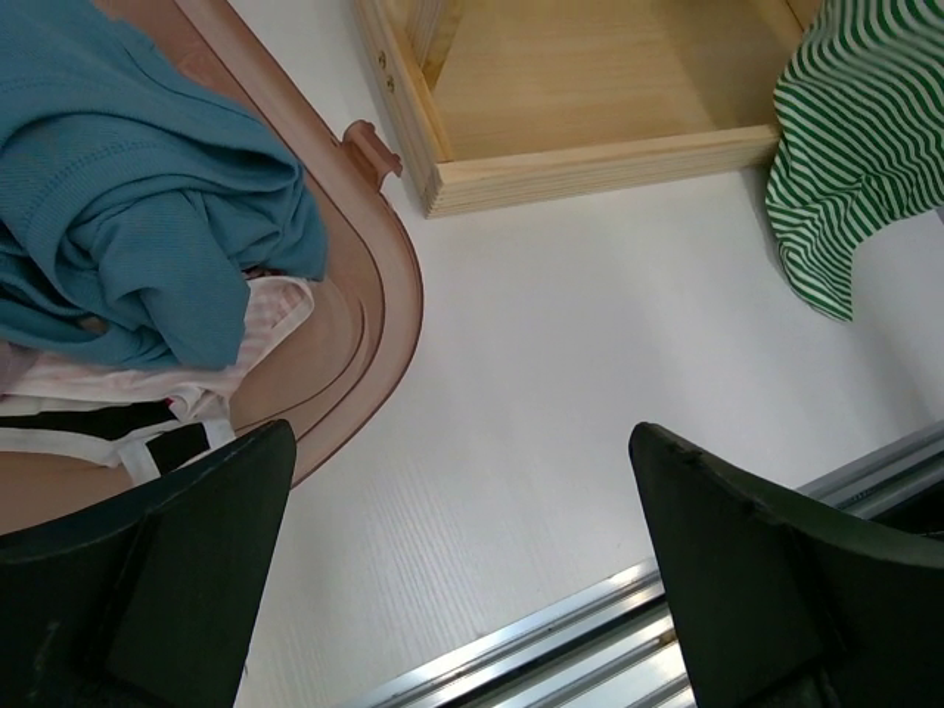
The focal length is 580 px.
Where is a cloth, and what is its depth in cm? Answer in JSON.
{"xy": [145, 188], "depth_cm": 25.2}
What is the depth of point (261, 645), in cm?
33.1
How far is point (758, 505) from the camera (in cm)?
8.9
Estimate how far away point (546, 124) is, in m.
0.519
